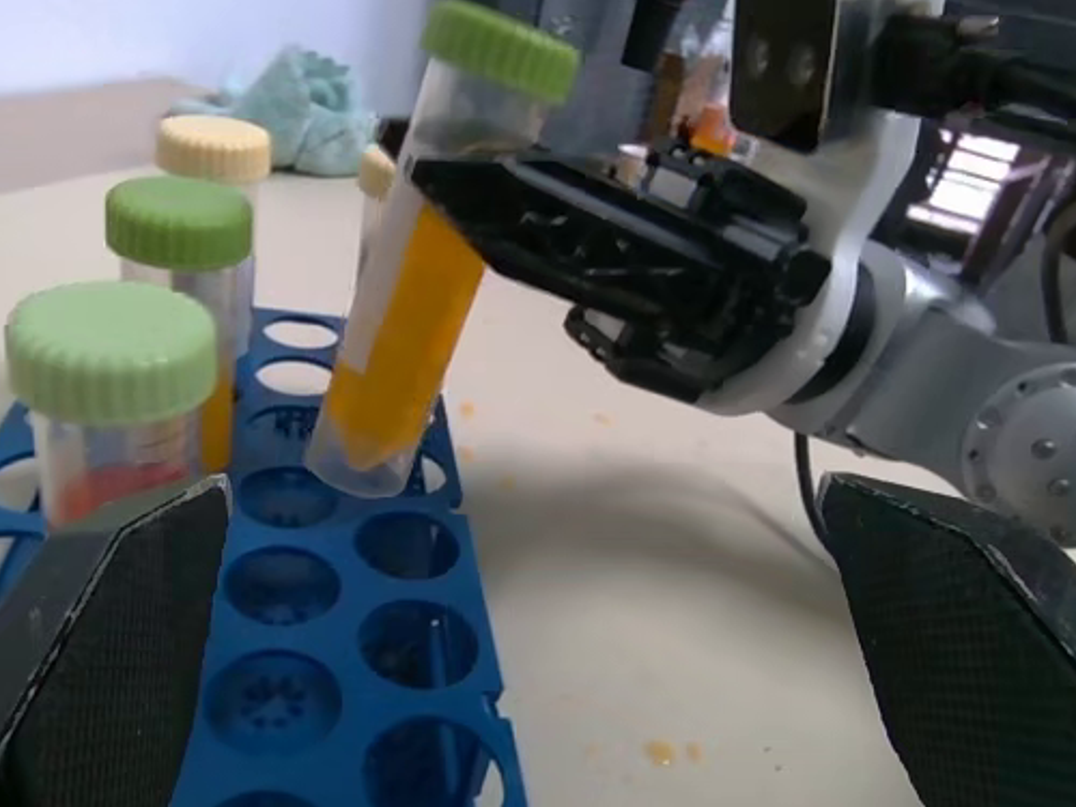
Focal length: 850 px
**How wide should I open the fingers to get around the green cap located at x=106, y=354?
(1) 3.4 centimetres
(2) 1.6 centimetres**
1

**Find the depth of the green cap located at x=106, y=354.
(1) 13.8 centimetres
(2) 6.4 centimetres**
1

